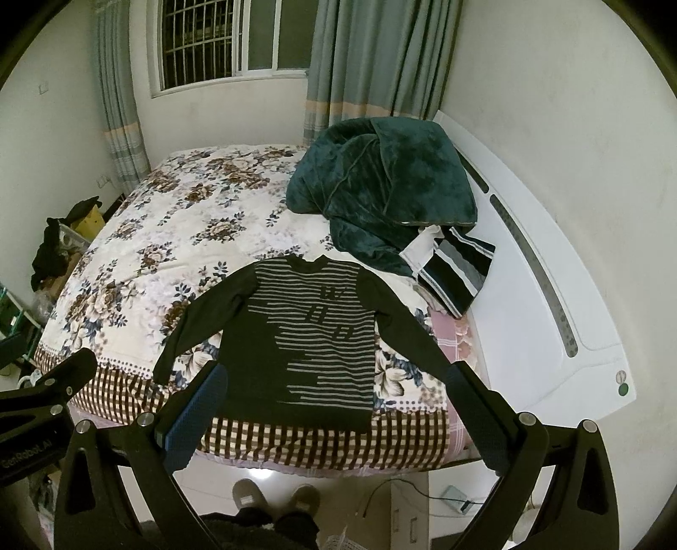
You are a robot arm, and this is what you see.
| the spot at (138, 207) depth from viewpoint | 43.6 inches |
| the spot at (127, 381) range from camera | 23.1 inches |
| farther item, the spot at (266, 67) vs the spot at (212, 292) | the spot at (266, 67) |
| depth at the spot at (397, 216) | 39.1 inches |
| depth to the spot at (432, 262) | 34.5 inches |
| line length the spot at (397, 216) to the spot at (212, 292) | 29.3 inches |
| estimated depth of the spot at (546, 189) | 22.9 inches |
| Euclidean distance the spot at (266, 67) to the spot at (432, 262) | 71.1 inches |
